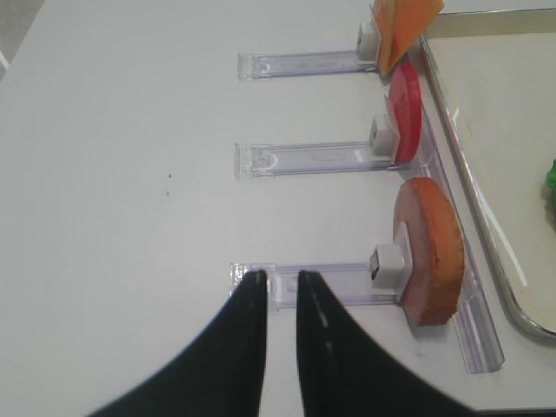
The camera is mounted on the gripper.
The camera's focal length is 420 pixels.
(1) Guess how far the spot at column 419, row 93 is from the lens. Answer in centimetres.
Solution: 29.4 centimetres
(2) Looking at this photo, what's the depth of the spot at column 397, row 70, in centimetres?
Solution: 32.1 centimetres
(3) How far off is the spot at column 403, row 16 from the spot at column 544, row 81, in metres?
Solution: 0.140 metres
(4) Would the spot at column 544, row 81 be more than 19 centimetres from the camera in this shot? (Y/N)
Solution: Y
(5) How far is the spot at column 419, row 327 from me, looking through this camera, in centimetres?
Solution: 27.5 centimetres
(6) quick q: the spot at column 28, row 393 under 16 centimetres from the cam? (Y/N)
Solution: N
